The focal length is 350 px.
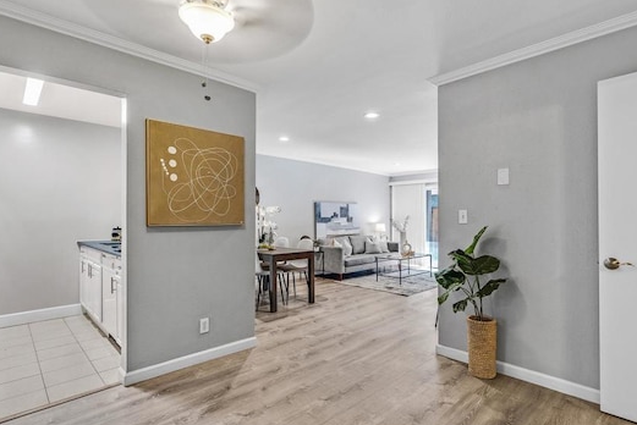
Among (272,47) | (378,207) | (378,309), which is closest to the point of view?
(272,47)

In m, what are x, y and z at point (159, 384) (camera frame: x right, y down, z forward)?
(-1.16, 1.26, 2.61)

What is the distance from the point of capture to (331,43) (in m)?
2.53

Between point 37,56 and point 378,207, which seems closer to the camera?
point 37,56

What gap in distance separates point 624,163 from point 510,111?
867 millimetres

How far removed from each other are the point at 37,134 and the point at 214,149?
2703 mm

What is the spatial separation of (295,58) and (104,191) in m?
3.37

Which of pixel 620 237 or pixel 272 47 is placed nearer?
pixel 620 237

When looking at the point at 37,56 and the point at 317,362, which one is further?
the point at 317,362

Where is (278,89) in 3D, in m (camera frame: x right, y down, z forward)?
(-0.38, -1.19, 3.47)

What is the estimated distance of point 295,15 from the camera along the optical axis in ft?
7.16

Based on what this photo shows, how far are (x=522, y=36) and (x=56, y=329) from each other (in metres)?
5.13

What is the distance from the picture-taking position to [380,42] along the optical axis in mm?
2498

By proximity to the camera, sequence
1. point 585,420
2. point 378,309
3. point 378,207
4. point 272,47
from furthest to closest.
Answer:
point 378,207, point 378,309, point 272,47, point 585,420

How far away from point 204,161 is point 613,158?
2.87 m

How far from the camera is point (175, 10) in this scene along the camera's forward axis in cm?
218

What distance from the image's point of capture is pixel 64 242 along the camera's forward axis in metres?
4.42

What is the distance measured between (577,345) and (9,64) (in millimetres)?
4016

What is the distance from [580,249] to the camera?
230 centimetres

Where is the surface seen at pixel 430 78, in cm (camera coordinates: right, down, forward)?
(100, -118, 311)

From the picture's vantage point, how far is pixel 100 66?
253 centimetres

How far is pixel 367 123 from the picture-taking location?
15.3 ft

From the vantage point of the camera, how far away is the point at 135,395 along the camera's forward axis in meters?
2.46
